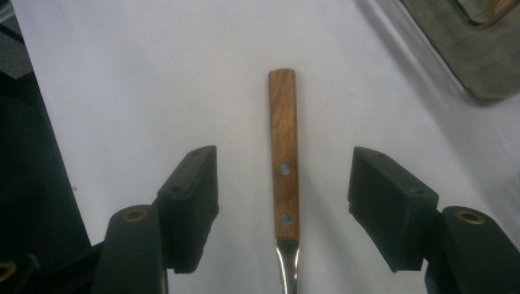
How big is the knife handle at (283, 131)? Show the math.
Actual size ≈ 9.6 cm
Opposite edges: (281, 70), (287, 239)
Size in the image = √((287 − 281)² + (239 − 70)²) = 169 px
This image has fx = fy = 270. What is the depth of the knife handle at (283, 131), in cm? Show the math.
Depth = focal length × actual size / size in the image = 270 × 9.6 / 169 = 15.3 cm
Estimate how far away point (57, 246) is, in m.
0.173
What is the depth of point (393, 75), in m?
0.160
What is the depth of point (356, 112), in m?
0.160
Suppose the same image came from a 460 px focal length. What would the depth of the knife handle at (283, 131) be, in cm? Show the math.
Depth = focal length × actual size / size in the image = 460 × 9.6 / 169 = 26.1 cm
